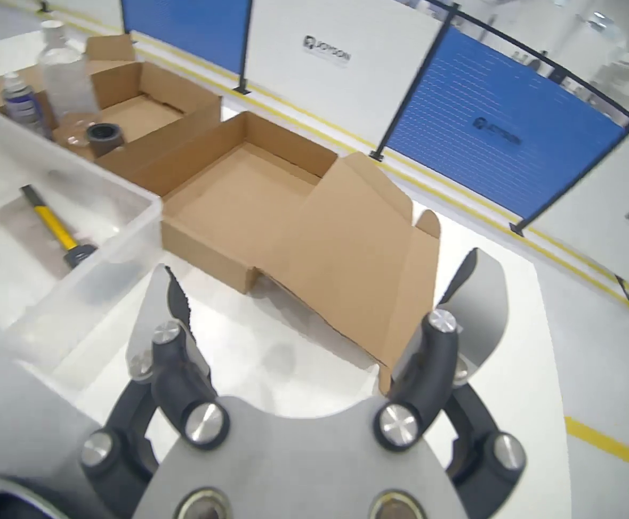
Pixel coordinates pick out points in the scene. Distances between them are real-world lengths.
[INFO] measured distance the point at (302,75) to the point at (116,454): 275 cm
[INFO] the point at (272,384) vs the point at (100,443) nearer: The point at (100,443)
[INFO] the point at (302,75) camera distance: 221 cm
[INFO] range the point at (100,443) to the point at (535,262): 278 cm
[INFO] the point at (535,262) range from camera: 210 cm
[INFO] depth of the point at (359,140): 245 cm
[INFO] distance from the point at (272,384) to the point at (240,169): 38 cm
